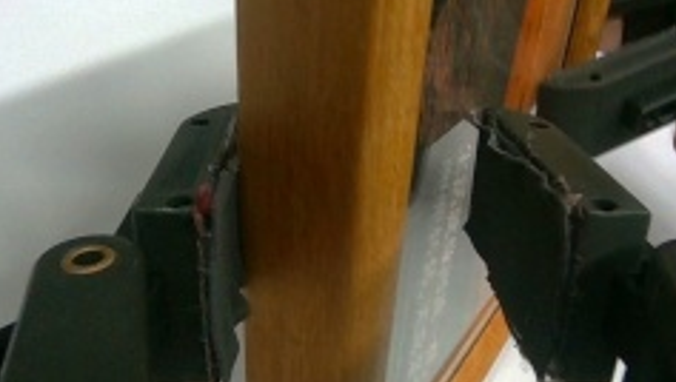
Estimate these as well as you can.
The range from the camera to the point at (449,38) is 3.3 in.
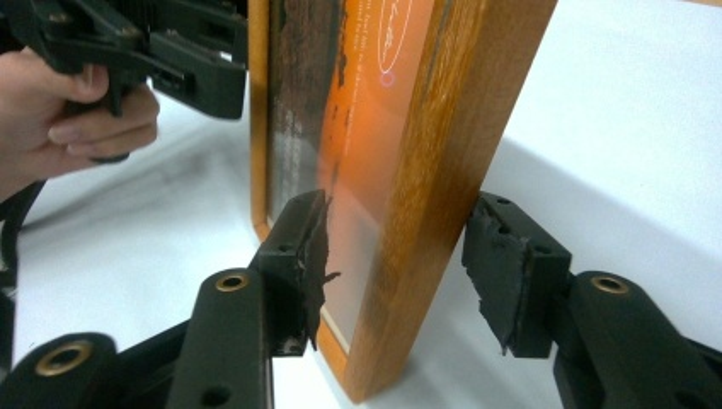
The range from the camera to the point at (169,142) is 12.6 in.
